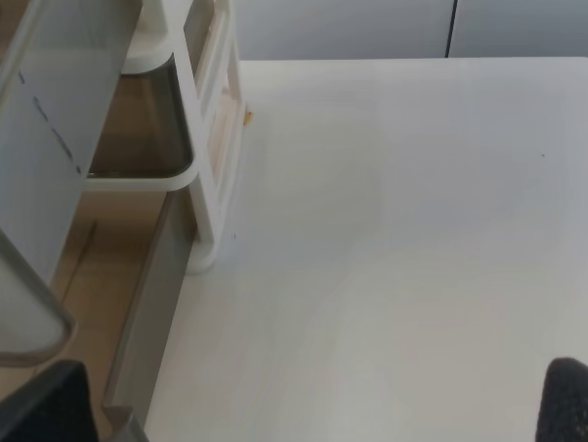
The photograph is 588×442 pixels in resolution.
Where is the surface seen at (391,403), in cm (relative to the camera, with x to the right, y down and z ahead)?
(6.2, 11.7, 38.2)

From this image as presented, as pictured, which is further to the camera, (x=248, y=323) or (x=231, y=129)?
(x=231, y=129)

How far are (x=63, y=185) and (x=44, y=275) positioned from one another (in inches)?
1.45

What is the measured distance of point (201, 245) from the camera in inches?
17.52

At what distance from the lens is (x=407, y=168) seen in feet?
1.695

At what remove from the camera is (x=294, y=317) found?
42.3 centimetres

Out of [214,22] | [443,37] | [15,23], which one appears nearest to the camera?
[15,23]

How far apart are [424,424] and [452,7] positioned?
0.495m

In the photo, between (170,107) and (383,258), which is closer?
(170,107)

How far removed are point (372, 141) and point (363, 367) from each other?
0.730 ft

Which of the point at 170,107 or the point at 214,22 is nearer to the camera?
the point at 170,107

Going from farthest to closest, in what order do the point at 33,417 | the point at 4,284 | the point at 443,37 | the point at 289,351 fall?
the point at 443,37 > the point at 289,351 > the point at 4,284 > the point at 33,417

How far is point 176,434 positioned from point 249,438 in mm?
46

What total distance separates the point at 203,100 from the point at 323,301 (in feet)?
0.542

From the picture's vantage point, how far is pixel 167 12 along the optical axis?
1.029ft

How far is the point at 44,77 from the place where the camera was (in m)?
0.221

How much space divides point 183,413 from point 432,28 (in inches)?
20.87

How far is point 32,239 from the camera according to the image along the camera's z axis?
217 mm

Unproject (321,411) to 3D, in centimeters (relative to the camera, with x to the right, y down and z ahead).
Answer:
(1.8, 12.1, 37.9)

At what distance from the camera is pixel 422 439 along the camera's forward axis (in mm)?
367

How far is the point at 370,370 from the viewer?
1.301 ft

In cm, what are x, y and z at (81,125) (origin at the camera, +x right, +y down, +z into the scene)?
(-9.0, -4.0, 25.5)

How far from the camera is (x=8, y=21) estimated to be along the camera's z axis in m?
0.322
